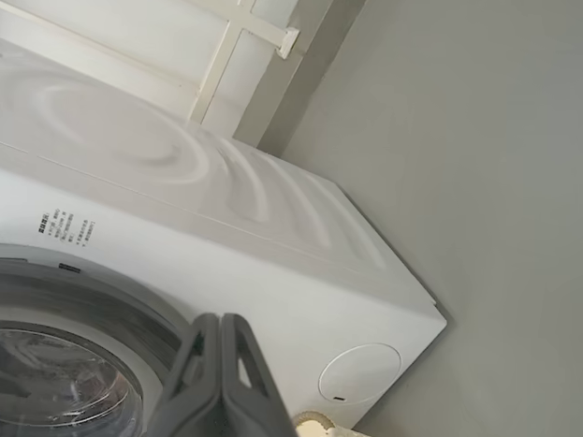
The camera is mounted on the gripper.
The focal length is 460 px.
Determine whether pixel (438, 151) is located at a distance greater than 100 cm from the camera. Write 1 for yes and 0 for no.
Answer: 0
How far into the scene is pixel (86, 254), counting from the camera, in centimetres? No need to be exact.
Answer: I'd estimate 39 cm.
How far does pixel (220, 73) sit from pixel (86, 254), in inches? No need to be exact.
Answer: Estimated: 31 in.
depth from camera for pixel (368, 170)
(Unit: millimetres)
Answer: The camera is 816 mm from pixel (368, 170).
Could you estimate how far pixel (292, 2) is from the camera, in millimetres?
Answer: Close to 1148 mm.
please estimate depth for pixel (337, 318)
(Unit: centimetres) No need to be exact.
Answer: 51 cm.
